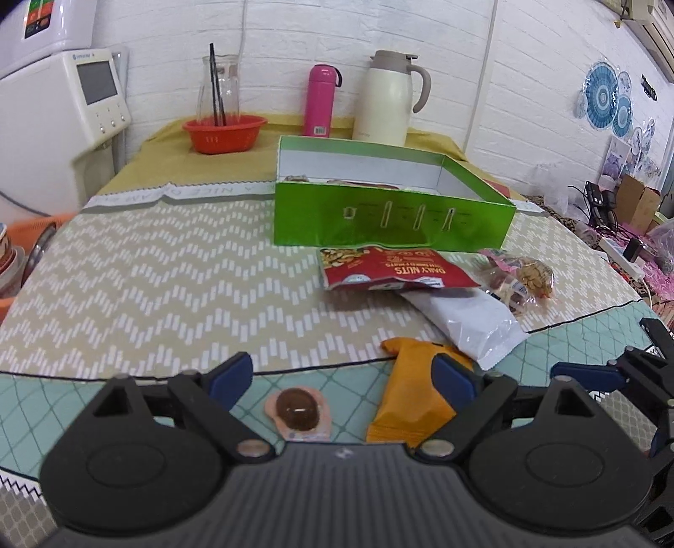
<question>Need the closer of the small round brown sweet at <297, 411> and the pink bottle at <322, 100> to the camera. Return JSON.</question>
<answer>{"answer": "small round brown sweet"}</answer>
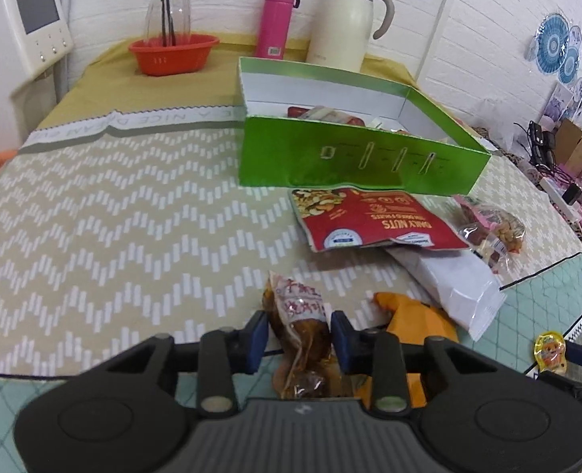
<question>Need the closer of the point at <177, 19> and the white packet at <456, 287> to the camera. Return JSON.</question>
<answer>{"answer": "white packet at <456, 287>"}</answer>
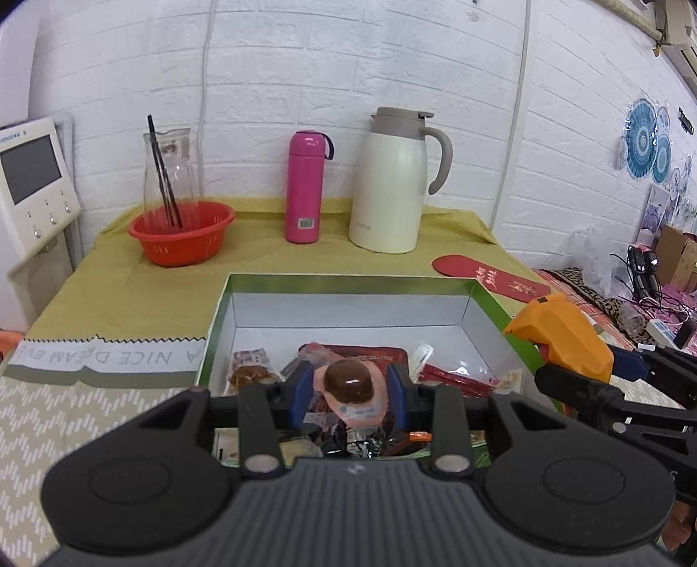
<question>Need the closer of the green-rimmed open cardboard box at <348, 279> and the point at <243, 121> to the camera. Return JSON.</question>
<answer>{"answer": "green-rimmed open cardboard box at <348, 279>"}</answer>
